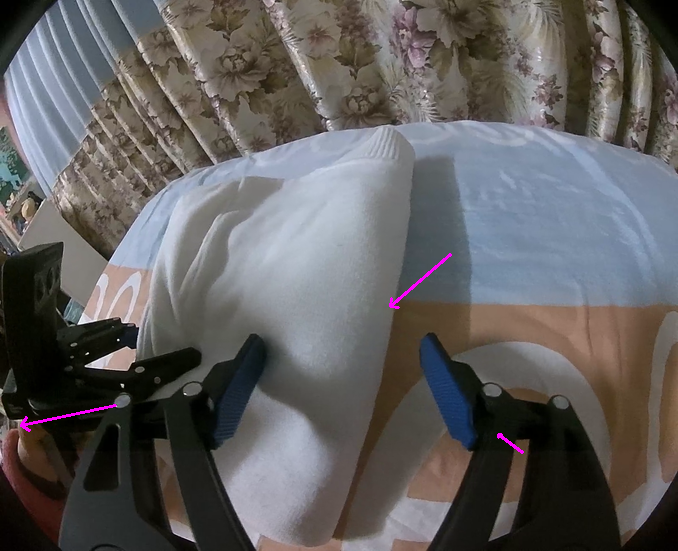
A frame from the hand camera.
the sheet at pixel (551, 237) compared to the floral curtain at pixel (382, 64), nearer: The sheet
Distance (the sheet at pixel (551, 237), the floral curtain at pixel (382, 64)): 18.7 inches
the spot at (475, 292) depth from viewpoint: 5.8 inches
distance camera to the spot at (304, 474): 3.4 inches
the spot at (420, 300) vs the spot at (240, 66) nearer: The spot at (420, 300)
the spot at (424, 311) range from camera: 6.0 inches
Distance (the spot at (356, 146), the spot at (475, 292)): 8.8 inches
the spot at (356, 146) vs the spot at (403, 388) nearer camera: The spot at (403, 388)
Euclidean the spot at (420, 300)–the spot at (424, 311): 0.3 inches
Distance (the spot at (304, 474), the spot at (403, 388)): 2.8 inches
